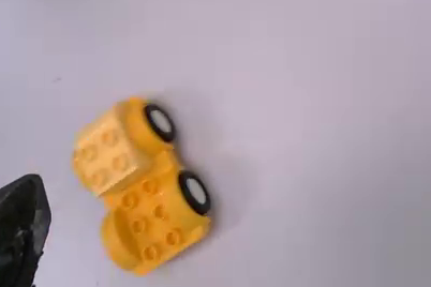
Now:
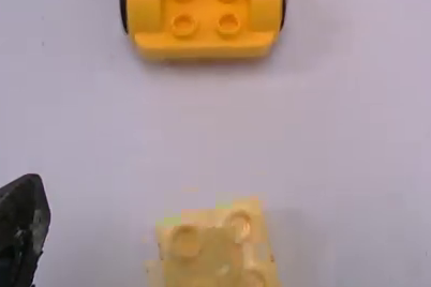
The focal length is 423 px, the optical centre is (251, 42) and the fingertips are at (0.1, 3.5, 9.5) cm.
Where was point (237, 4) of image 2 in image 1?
[170, 220]
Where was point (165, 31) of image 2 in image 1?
[144, 260]
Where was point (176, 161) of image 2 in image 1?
out of view
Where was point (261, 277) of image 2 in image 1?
out of view
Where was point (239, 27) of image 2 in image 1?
[179, 236]
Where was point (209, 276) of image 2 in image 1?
out of view
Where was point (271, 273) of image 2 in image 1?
out of view
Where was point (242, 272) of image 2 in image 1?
out of view
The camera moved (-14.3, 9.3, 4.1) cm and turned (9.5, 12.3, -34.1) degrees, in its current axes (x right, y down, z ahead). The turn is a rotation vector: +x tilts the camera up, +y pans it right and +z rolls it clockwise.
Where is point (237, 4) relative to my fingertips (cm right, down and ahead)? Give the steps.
Same point in image 1: (170, 220)
Lens distortion: small
Without the rotation = (170, 220) rotated by (-9.5, -12.3, 34.1) degrees = (-63, 206)
Disparity in x = -63 - 237 = -300 px
Pixels from centre = -63 - 251 = -314 px
Depth = (focal length * move right - pixels from centre * move ahead) / disparity = (423 * (-14.3) - (-314) * 4.1) / (-300) = (-6048.9 - (-1287.4)) / (-300) = -4761.5 / (-300) = 15.9 cm
Right of the camera = (x - centre x) * depth / focal length = (237 - 251) * 15.9 / 423 = -0.5 cm
Down from the camera = (y - centre y) * depth / focal length = (4 - 42) * 15.9 / 423 = -1.4 cm
Offset = (right, down, depth) - fingertips = (-0.5, -1.4, 15.9) - (0.1, 3.5, 9.5) = (-0.6, -4.9, 6.4) cm
Between the fingers? no
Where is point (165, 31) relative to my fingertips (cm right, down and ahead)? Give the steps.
Same point in image 1: (144, 260)
Lens distortion: small
Without the rotation = (144, 260) rotated by (-9.5, -12.3, 34.1) degrees = (-127, 233)
Disparity in x = -127 - 165 = -292 px
Pixels from centre = -127 - 251 = -378 px
Depth = (focal length * move right - pixels from centre * move ahead) / disparity = (423 * (-14.3) - (-378) * 4.1) / (-292) = (-6048.9 - (-1549.8)) / (-292) = -4499.1 / (-292) = 15.4 cm
Right of the camera = (x - centre x) * depth / focal length = (165 - 251) * 15.4 / 423 = -3.1 cm
Down from the camera = (y - centre y) * depth / focal length = (31 - 42) * 15.4 / 423 = -0.4 cm
Offset = (right, down, depth) - fingertips = (-3.1, -0.4, 15.4) - (0.1, 3.5, 9.5) = (-3.2, -3.9, 5.9) cm
Between the fingers? no
